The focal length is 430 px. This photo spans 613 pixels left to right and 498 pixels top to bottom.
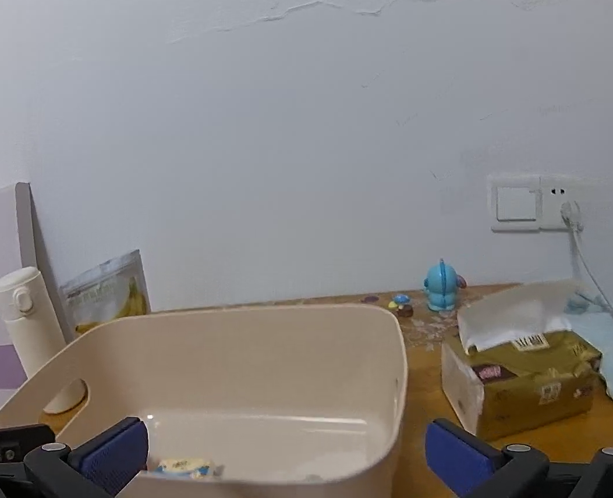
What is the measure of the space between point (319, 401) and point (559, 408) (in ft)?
0.75

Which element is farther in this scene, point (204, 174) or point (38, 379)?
point (204, 174)

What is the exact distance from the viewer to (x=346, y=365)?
0.38 metres

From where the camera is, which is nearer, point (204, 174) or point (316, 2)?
point (316, 2)

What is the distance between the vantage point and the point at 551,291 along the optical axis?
352 millimetres

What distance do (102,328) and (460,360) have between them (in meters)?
0.35

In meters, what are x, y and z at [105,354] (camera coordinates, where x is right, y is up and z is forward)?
(-0.205, -0.102, 0.401)

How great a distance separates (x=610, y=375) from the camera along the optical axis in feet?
1.22

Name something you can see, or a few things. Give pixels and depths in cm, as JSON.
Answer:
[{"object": "gold tissue pack", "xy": [529, 384], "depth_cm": 31.8}]

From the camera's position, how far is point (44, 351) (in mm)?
441

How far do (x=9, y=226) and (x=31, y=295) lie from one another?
0.35 meters

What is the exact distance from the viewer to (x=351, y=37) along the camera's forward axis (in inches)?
23.61

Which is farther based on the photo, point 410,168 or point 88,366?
point 410,168

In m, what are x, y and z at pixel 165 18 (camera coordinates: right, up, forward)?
(-0.218, 0.383, 0.609)

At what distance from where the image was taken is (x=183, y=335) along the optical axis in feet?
1.32

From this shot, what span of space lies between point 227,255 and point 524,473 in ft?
2.17

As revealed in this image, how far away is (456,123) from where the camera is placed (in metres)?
0.62

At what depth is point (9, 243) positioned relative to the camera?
0.67 metres
